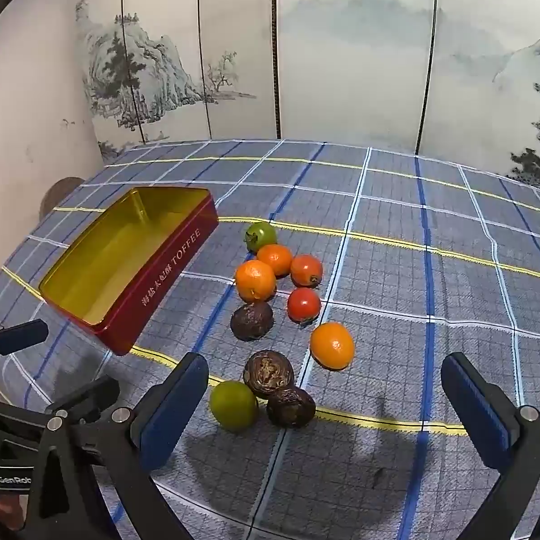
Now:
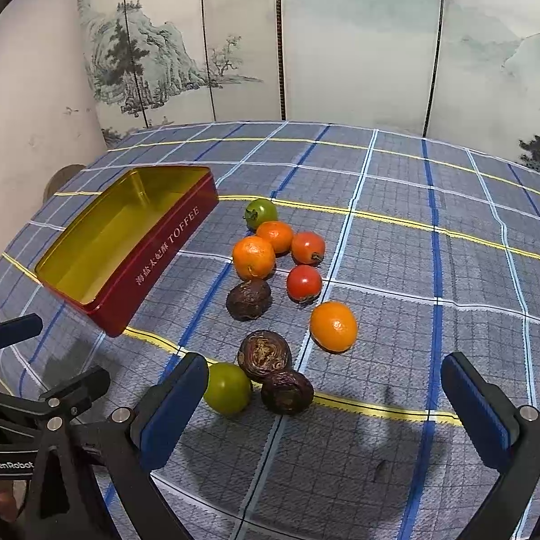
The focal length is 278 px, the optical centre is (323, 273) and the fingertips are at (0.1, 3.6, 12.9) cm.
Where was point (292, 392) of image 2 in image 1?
[296, 408]
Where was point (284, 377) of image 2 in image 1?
[288, 394]
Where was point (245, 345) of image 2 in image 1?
[250, 364]
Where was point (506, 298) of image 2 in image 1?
[496, 314]
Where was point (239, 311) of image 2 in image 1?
[243, 332]
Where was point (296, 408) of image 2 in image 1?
[300, 422]
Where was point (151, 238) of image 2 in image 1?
[156, 260]
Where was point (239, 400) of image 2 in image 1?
[245, 416]
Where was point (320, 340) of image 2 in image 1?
[320, 359]
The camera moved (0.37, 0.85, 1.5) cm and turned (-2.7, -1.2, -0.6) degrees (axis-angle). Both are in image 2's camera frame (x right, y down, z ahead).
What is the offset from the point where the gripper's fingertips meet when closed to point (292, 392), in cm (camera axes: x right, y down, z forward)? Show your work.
Same point in image 1: (296, 408)
Lens distortion: too large to triangulate
Depth by eye ≈ 16.8 cm
Right of the camera ≈ -2.0 cm
Down from the camera ≈ 7.7 cm
From the fingertips = (right, down, depth) − fingertips = (-2.0, 7.7, 16.8) − (0.1, 3.6, 12.9) = (-2.1, 4.1, 3.9) cm
Between the fingers? no
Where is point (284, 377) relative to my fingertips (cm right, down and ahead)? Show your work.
Same point in image 1: (288, 394)
Lens distortion: small
With the camera's turn undone = (288, 394) rotated by (2.7, 1.2, 0.6) degrees = (293, 378)
Shift in x = 293 − 284 = 9 px, too small to triangulate
Depth by eye ≈ 17.0 cm
Right of the camera ≈ -2.6 cm
Down from the camera ≈ 6.8 cm
From the fingertips = (right, down, depth) − fingertips = (-2.6, 6.8, 17.0) − (0.1, 3.6, 12.9) = (-2.7, 3.2, 4.1) cm
Between the fingers? no
